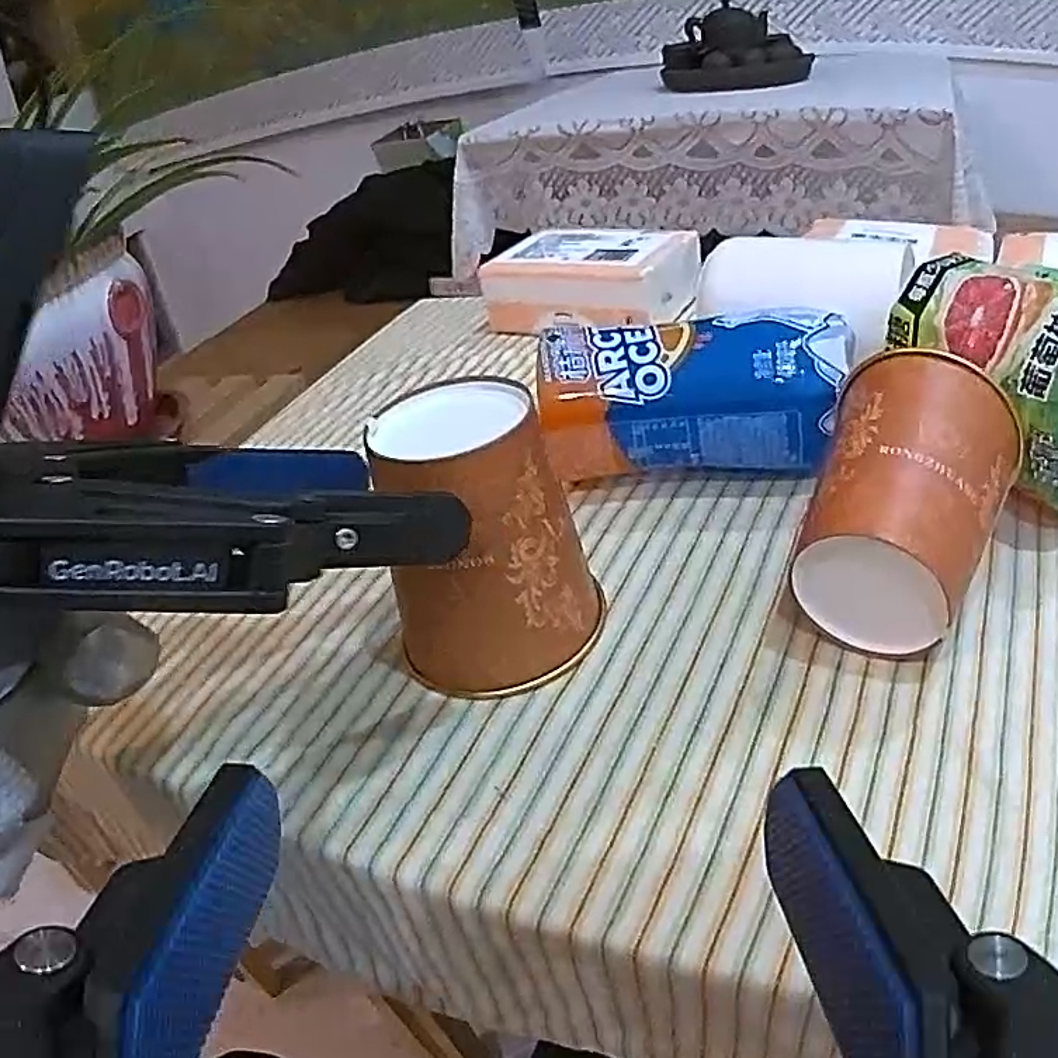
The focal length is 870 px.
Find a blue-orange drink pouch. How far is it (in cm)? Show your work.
Position in the image: (736, 392)
Edges: (693, 321), (697, 467)
Size in pixels = sqrt((697 - 693)^2 + (467 - 321)^2) = 146 px
Physical size: about 5.8 cm
Distance = focal length * physical size / size in pixels = 870 * 5.8 / 146 = 34.6 cm
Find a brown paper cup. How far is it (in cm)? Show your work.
Position in the image: (495, 620)
Edges: (456, 381), (515, 690)
Size in pixels = sqrt((515 - 456)^2 + (690 - 381)^2) = 315 px
Physical size: about 10.2 cm
Distance = focal length * physical size / size in pixels = 870 * 10.2 / 315 = 28.2 cm
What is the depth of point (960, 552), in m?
0.233
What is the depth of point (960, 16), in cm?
127.4
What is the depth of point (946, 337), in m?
0.294
